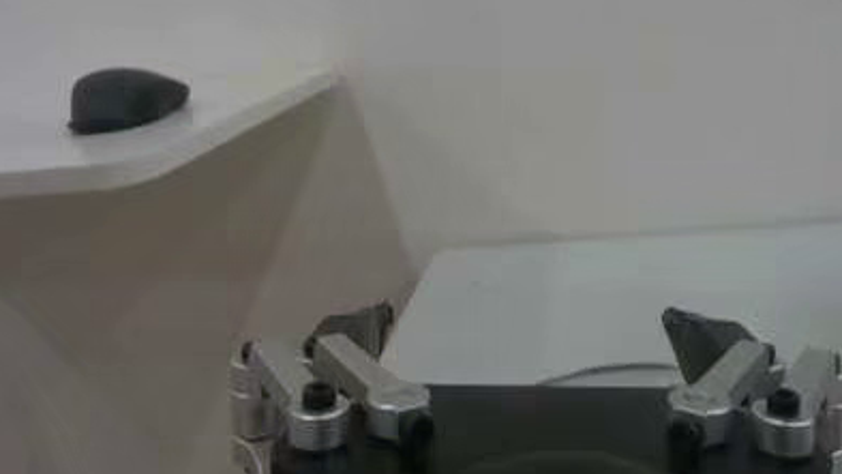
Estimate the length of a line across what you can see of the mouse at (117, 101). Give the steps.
Real size ~ 7.9 cm
Edge pixels: (71, 101), (185, 101)
Apparent size = 185 - 71 = 114 px
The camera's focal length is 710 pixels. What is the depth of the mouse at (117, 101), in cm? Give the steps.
Distance = focal length * real size / apparent size = 710 * 7.9 / 114 = 49.2 cm
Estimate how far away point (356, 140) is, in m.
0.738
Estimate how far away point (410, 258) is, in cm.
77.4
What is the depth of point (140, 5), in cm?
71.0
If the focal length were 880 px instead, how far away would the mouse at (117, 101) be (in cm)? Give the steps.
Distance = focal length * real size / apparent size = 880 * 7.9 / 114 = 61.0 cm
